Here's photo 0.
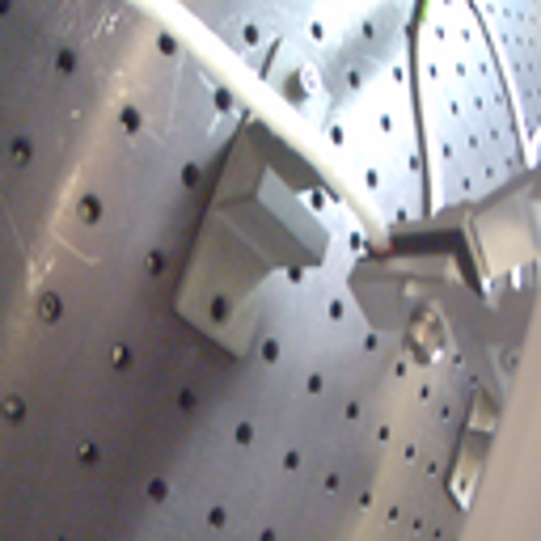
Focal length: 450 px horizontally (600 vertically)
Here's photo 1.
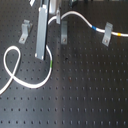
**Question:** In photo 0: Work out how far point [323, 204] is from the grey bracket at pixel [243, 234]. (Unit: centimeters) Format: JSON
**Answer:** {"estimate_cm": 4.3}

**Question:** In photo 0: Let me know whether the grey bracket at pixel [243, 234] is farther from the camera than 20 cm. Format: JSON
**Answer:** {"estimate": false}

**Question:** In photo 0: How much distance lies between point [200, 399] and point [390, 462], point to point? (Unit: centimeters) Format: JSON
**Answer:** {"estimate_cm": 10.5}

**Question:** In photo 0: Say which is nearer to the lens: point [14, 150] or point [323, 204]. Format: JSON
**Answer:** {"estimate": "point [14, 150]"}

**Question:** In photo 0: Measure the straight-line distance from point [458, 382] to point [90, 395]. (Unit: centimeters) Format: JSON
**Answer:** {"estimate_cm": 20.0}

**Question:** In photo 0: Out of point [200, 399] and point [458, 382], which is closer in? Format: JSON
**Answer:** {"estimate": "point [200, 399]"}

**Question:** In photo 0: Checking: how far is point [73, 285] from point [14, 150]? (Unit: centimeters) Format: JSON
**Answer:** {"estimate_cm": 3.6}

